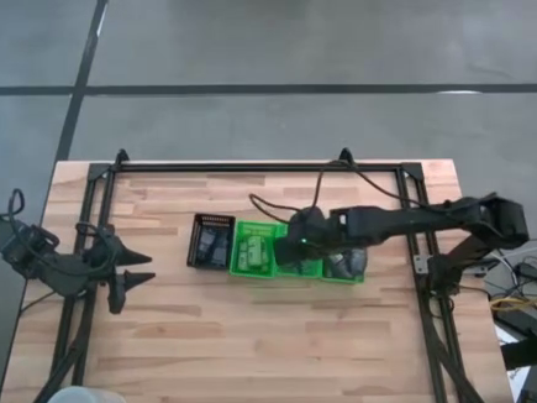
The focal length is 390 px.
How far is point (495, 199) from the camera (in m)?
0.69
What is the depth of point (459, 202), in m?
0.67
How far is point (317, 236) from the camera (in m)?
0.76
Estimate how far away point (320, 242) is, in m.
0.77
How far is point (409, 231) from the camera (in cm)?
71.2
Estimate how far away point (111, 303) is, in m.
0.71
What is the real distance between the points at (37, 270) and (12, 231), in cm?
8.5
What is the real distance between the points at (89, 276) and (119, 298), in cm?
7.8
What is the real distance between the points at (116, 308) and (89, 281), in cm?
7.6
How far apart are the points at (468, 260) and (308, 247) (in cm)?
32.7
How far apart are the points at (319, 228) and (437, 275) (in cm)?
34.0
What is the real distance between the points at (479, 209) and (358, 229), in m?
0.20
